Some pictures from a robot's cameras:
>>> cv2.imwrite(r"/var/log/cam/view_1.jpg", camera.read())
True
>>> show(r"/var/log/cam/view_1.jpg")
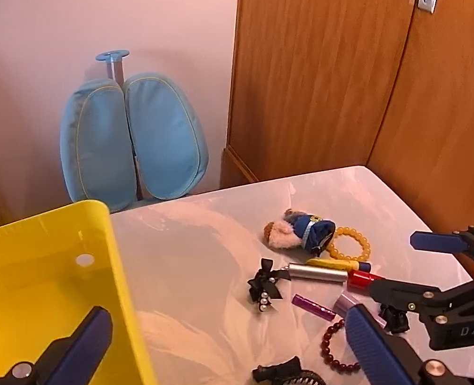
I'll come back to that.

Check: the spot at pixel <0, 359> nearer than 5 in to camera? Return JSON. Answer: {"answer": false}
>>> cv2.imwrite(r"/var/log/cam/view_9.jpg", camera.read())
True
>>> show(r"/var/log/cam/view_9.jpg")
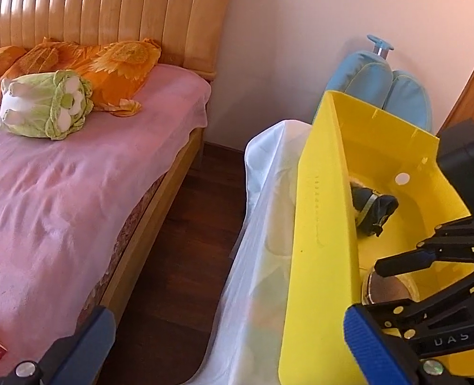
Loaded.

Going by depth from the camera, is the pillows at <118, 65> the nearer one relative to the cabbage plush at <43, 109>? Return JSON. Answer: {"answer": false}
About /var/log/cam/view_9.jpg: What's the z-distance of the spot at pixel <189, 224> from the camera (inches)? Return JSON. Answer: {"answer_in": 47.3}
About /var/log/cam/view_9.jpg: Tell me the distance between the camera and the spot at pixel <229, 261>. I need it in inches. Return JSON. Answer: {"answer_in": 43.8}
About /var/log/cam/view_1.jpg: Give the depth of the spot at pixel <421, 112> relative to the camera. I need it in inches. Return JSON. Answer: {"answer_in": 19.3}
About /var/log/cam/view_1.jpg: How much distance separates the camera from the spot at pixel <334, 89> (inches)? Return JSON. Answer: {"answer_in": 26.6}
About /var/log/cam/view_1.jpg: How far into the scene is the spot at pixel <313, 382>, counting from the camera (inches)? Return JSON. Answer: {"answer_in": 9.6}
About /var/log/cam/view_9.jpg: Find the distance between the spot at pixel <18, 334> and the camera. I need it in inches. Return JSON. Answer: {"answer_in": 13.7}
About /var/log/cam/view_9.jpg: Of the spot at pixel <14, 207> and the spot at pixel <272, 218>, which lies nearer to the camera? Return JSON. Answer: {"answer": "spot at pixel <272, 218>"}
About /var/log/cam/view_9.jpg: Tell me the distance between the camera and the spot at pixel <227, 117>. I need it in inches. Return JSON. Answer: {"answer_in": 54.3}
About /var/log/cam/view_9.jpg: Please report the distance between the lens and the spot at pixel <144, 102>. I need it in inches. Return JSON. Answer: {"answer_in": 33.8}
